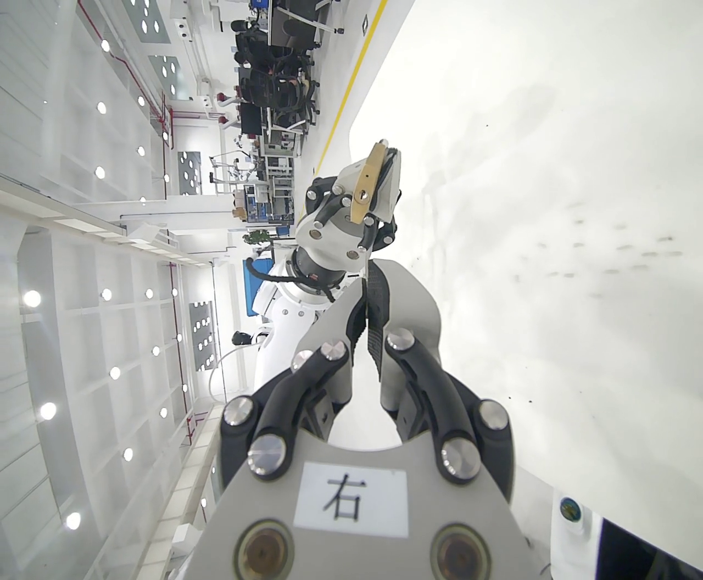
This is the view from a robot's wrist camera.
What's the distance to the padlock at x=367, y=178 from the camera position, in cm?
I'd estimate 18.1 centimetres.

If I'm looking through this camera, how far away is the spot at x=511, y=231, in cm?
Depth: 24.4 centimetres.

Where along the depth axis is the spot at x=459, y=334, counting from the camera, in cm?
The camera is 33.2 centimetres from the spot at x=459, y=334.

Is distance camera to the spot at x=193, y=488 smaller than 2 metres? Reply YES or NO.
NO

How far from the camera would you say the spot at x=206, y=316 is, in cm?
That's 569.1 centimetres.

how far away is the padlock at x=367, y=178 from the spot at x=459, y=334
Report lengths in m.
Just about 0.242 metres.

